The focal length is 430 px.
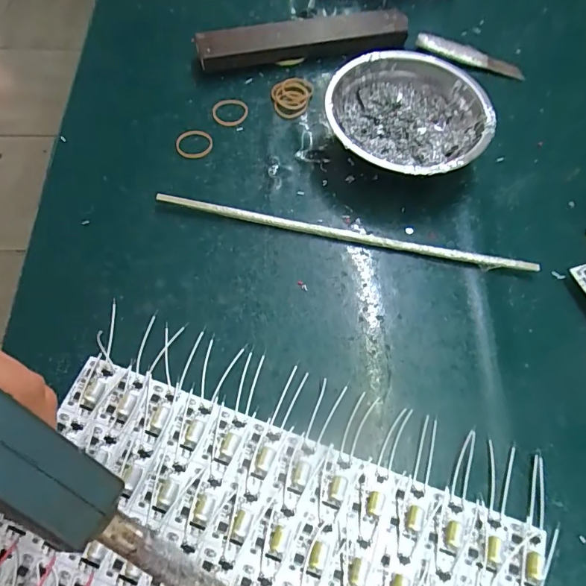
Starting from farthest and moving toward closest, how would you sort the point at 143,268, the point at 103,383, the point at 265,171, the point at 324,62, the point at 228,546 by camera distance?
1. the point at 324,62
2. the point at 265,171
3. the point at 143,268
4. the point at 103,383
5. the point at 228,546

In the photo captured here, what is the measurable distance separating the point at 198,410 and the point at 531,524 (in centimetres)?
20.3

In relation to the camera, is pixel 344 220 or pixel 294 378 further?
pixel 344 220

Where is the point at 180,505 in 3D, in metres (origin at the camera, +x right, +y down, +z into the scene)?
(-0.063, 0.118, 0.242)

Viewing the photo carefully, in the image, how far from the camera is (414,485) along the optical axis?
25.4 cm

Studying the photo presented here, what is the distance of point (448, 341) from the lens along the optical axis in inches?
11.55

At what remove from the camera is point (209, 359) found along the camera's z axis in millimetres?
281

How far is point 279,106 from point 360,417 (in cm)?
27.2

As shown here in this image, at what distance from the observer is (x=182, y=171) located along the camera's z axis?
34.9cm

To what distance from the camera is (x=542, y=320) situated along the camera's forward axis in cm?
30.2

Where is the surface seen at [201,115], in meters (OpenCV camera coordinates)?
(-0.079, -0.153, 0.374)

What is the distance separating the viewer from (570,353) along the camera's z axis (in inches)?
11.42

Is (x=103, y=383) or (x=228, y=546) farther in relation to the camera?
(x=103, y=383)

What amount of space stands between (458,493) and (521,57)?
0.41 meters

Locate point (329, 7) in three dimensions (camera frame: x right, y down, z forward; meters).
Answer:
(0.038, -0.299, 0.453)

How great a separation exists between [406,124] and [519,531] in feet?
1.00

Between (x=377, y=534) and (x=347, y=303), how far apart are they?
0.14 meters

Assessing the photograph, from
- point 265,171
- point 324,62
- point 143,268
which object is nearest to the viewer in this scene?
point 143,268

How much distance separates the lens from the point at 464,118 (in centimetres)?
35.2

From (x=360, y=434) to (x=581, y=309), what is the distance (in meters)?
0.18

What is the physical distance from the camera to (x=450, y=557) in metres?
0.24

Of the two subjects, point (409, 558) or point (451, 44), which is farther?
point (451, 44)

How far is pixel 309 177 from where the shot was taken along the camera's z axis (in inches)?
13.72
